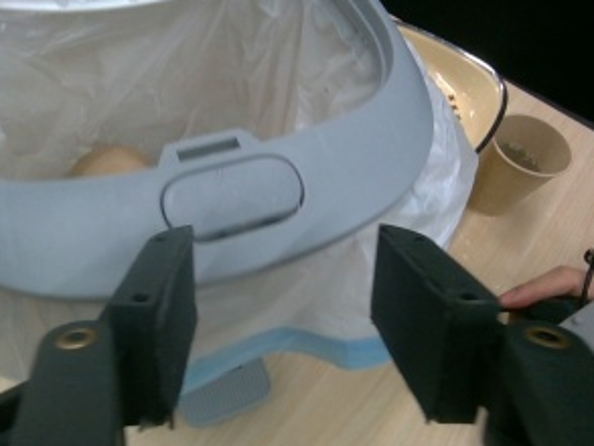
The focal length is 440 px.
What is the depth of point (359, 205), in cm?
13.6
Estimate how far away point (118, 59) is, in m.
0.25
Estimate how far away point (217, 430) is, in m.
0.33
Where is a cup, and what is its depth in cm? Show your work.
Position in the image: (522, 171)
Opposite edges: (489, 214), (547, 124)
Span in the image = √((547 - 489)² + (214 - 124)²) = 107 px
Actual span ≈ 9.5 cm
Depth = focal length · actual span / span in the image = 440 · 9.5 / 107 = 39.1 cm
